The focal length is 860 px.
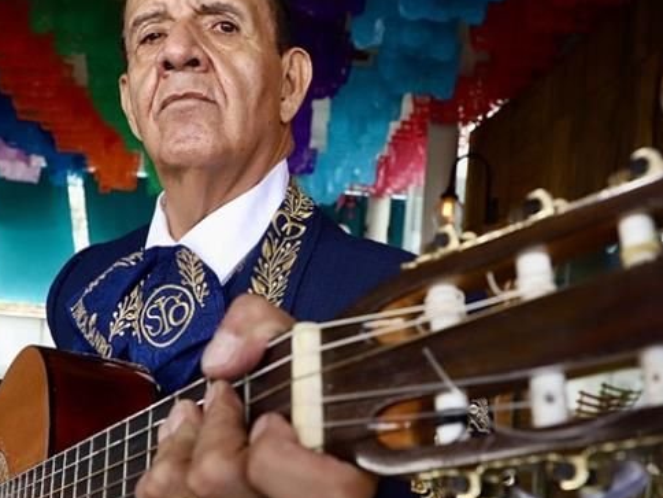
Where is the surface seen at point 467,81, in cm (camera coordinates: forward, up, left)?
(657, 124, -101)

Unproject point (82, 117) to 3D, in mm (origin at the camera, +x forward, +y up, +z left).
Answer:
(7570, 1137, 2168)

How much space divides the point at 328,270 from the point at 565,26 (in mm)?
4034

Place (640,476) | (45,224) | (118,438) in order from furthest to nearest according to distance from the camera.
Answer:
1. (45,224)
2. (118,438)
3. (640,476)

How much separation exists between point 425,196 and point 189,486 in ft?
23.4

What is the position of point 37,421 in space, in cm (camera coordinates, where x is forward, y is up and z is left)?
(113, -23, 39)

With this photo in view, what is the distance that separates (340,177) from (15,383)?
330 inches

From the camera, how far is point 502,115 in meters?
7.02

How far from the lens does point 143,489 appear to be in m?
0.73

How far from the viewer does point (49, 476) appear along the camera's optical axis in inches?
41.0

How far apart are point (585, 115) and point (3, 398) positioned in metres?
4.30

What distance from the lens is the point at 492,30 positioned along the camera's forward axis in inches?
209

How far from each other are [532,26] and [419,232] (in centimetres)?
461

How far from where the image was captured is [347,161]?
858 cm

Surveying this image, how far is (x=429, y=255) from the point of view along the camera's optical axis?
26.7 inches

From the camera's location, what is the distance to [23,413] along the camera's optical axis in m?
1.19

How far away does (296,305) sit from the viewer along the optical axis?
1.15 m

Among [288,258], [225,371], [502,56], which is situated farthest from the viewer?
[502,56]

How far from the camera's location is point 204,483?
2.28 feet

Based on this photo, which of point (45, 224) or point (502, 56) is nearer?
point (502, 56)

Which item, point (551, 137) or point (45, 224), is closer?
point (551, 137)

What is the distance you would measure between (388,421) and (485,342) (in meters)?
0.10

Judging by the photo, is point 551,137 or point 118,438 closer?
point 118,438
